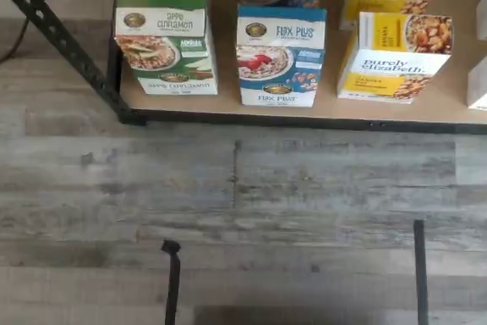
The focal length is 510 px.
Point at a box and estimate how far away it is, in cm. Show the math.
Pixel: (396, 51)
Opposite edges: (345, 53), (446, 61)
Size in the image = sqrt((446 - 345)**2 + (61 - 53)**2) = 101 px
Real size ~ 15.0 cm
Depth = focal length * real size / size in the image = 510 * 15.0 / 101 = 75.7 cm
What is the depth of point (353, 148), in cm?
97.6
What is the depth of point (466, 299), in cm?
94.6
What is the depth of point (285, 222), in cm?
95.7
